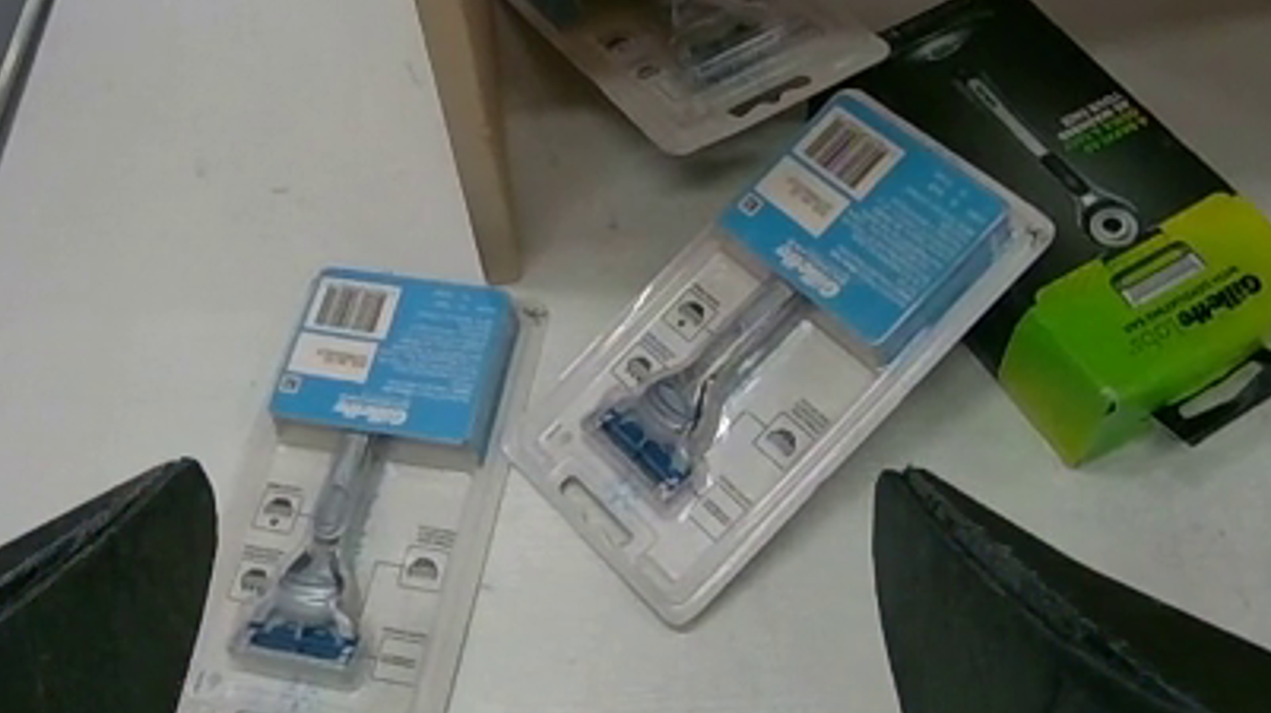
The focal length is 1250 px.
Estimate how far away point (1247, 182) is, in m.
0.521
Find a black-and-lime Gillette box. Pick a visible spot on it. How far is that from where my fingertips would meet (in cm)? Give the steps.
Where the fingertips would meet: at (547, 487), depth: about 14.9 cm
Black-and-lime Gillette box: at (1148, 315), depth: about 43.2 cm
Forward = object depth - fingertip depth = 43.2 - 14.9 = 28.3 cm
Right of the fingertips: about 19.9 cm
Down from the fingertips: about -2.7 cm
Distance = sqrt(forward^2 + right^2 + down^2) = sqrt(28.3^2 + 19.9^2 + (-2.7)^2) = 34.7 cm
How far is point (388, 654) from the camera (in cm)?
44.1
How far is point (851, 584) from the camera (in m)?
0.443
